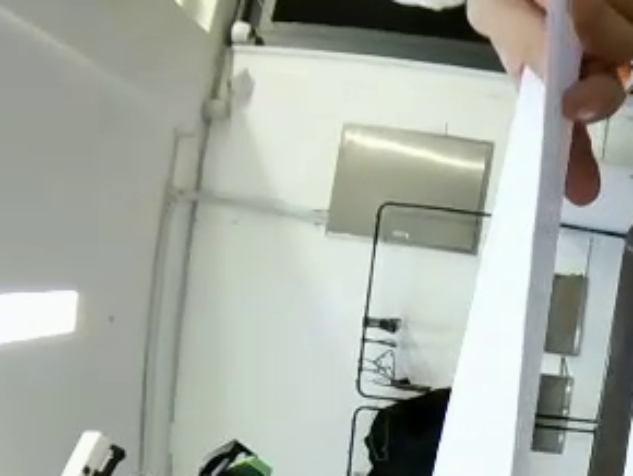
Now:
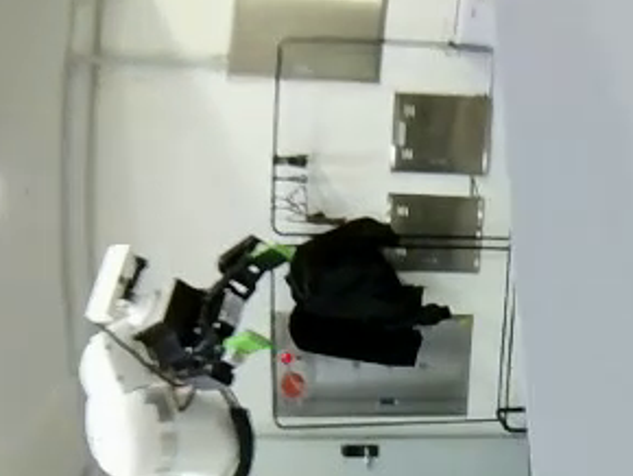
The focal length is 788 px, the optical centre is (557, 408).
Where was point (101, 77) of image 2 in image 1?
[199, 215]
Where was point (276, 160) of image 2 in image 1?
[366, 321]
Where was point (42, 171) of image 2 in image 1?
[130, 300]
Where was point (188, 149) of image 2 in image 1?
[280, 299]
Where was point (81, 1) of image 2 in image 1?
[186, 136]
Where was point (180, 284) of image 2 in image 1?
out of view
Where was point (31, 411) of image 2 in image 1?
out of view
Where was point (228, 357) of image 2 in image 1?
out of view
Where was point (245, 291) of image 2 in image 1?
out of view
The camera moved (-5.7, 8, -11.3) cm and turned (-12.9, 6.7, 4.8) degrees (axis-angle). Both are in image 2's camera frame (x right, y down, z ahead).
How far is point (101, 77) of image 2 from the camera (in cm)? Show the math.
Match in image 1: (199, 215)
Lens distortion: too large to triangulate
Depth ~ 352.4 cm
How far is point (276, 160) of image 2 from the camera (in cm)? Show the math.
Match in image 1: (366, 321)
Lens distortion: too large to triangulate
Depth ~ 388.7 cm
